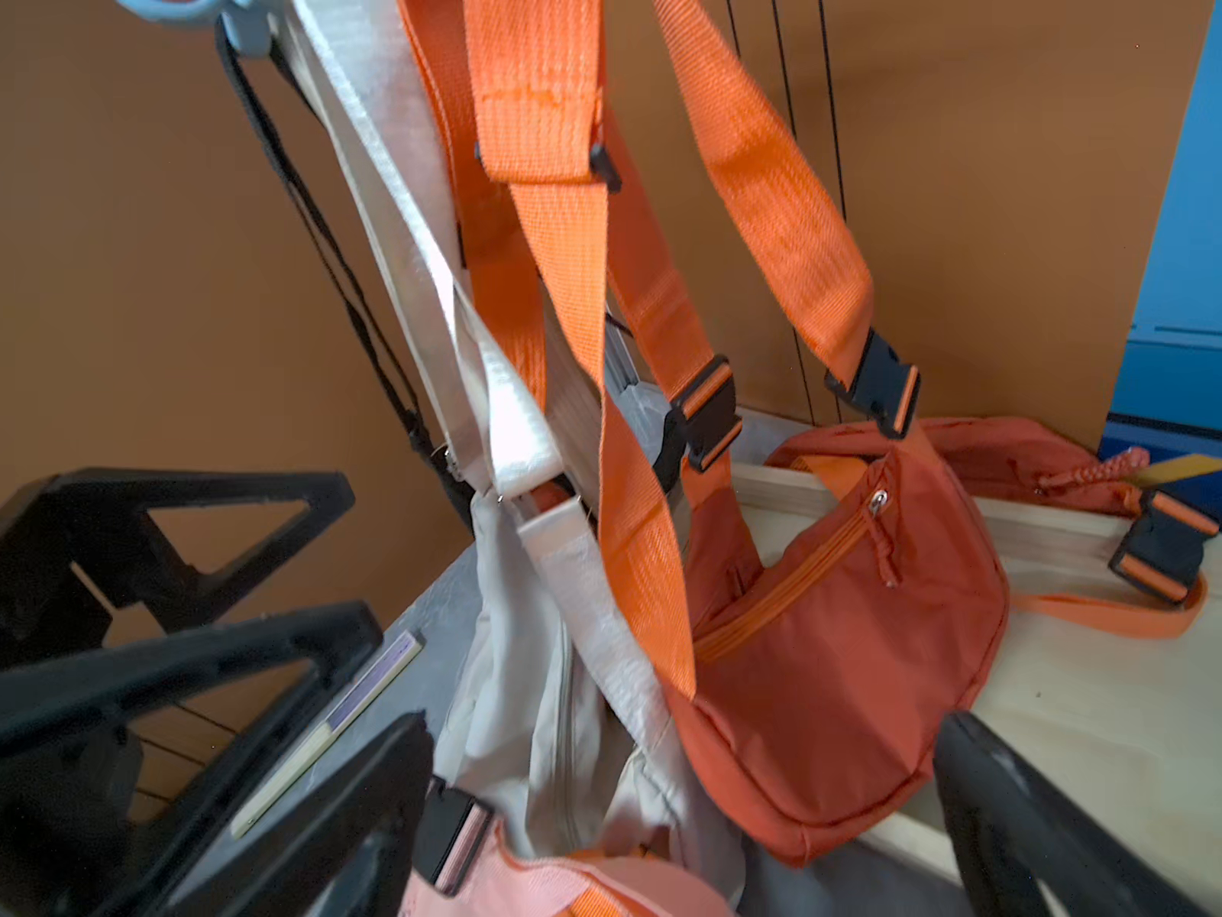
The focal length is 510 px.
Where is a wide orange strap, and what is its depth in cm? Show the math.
Pixel: (788, 221)
Edge pixels: (726, 207), (806, 163)
Size in the image = sqrt((806 - 726)^2 + (207 - 163)^2) = 91 px
Physical size ≈ 3.4 cm
Distance from the camera = focal length * physical size / size in the image = 510 * 3.4 / 91 = 19.1 cm
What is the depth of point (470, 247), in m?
0.215
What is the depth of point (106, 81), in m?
0.399
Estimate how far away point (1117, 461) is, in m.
0.385
